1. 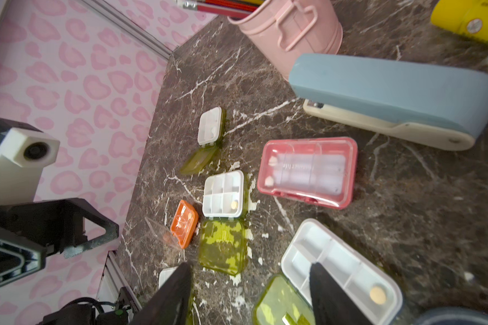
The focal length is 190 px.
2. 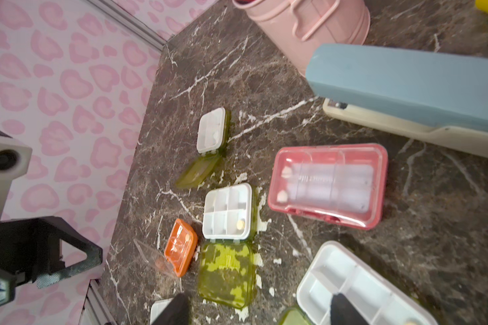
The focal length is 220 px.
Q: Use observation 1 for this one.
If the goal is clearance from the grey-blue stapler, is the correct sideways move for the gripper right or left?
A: Left
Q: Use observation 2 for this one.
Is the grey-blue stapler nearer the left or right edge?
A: Right
